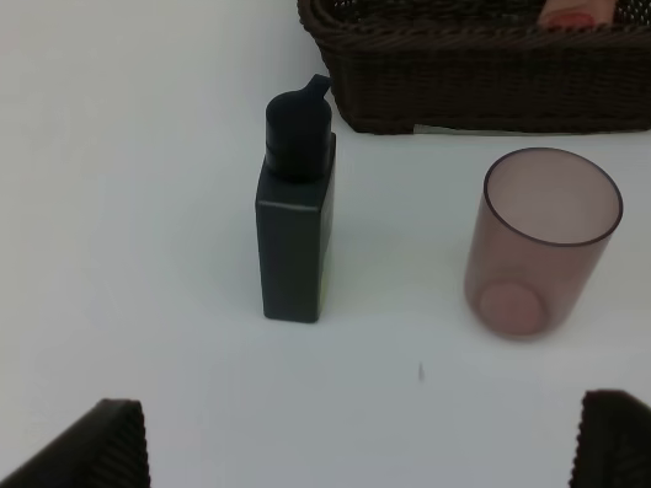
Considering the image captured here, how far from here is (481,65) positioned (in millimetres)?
483

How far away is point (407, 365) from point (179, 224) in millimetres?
177

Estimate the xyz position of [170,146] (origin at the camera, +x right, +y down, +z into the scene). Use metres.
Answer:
(-0.111, -0.070, 0.537)

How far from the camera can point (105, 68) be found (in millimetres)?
593

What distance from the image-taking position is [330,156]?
38.1cm

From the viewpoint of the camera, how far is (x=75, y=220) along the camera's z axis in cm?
49.2

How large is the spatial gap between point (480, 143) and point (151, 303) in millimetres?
259

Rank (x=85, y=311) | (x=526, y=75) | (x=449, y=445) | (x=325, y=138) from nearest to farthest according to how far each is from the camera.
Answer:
1. (x=325, y=138)
2. (x=449, y=445)
3. (x=85, y=311)
4. (x=526, y=75)

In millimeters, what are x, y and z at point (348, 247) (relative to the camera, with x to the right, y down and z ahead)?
(15, 2, 480)

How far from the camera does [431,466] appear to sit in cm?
38.9

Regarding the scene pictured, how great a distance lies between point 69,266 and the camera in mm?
468

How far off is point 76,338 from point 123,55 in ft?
0.873

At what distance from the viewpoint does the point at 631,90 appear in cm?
50.7

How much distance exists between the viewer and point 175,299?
1.487ft

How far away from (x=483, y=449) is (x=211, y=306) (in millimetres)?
175

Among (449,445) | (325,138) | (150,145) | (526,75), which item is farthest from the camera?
(150,145)

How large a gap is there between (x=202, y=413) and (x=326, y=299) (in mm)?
100

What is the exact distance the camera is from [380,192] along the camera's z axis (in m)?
0.512

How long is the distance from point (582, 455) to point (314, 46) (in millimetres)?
540

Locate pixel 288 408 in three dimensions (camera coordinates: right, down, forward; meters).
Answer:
(-0.020, 0.089, 0.408)

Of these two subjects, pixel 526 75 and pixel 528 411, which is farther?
pixel 526 75

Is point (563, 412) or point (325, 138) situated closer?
point (325, 138)

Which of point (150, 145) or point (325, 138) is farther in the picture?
point (150, 145)
